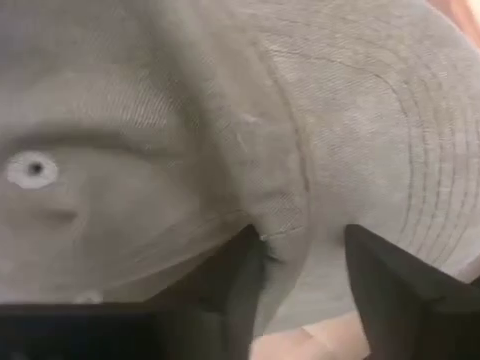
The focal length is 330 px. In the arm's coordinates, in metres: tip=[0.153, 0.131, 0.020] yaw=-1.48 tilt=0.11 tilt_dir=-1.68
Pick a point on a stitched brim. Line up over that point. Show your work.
Stitched brim: at (429, 140)
Spot straight below the gripper: (303, 225)
Gap right in the image: about 0.054 m
Gap up in the image: about 0.025 m
Image right, in the arm's axes = (cos(yaw), sin(yaw)) = (cos(-1.48), sin(-1.48)) = (0.091, -0.996)
Image up, in the arm's axes = (-sin(yaw), cos(yaw)) = (0.996, 0.091)
Move = gap right * image right + gap up * image up = 0.054 * (0.091, -0.996) + 0.025 * (0.996, 0.091) = (0.030, -0.052) m
Target = tip + move = (0.153, 0.131) + (0.030, -0.052) = (0.183, 0.079) m
Distance to move = sqrt(0.030^2 + (-0.052)^2) = 0.060 m
Lined up before moving (within 0.02 m)? 0.060 >= 0.02, so no
